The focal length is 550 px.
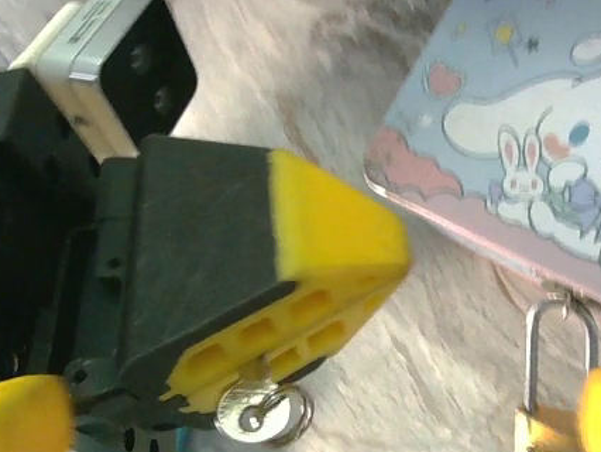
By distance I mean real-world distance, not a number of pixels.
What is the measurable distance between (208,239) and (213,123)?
0.963ft

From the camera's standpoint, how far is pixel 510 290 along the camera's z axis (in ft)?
0.806

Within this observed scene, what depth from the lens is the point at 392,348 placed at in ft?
0.883

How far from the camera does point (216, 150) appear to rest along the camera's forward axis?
0.428 feet

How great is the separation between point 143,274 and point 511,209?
122mm

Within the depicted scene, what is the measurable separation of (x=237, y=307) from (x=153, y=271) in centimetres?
2.0

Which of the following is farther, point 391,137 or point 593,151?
point 391,137

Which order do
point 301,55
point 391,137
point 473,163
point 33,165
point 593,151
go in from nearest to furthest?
point 33,165 < point 593,151 < point 473,163 < point 391,137 < point 301,55

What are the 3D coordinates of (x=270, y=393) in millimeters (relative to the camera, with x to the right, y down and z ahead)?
(-7, 37, 125)

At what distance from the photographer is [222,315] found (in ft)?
0.353

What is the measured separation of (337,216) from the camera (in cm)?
12.4

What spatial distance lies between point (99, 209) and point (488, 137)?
5.21 inches

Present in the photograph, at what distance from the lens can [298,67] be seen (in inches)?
14.37

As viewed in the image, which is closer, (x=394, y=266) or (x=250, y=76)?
(x=394, y=266)

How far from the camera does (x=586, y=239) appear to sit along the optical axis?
16.4 centimetres

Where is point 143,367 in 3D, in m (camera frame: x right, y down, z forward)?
(-0.030, 0.027, 0.108)

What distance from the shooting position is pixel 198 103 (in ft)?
1.361
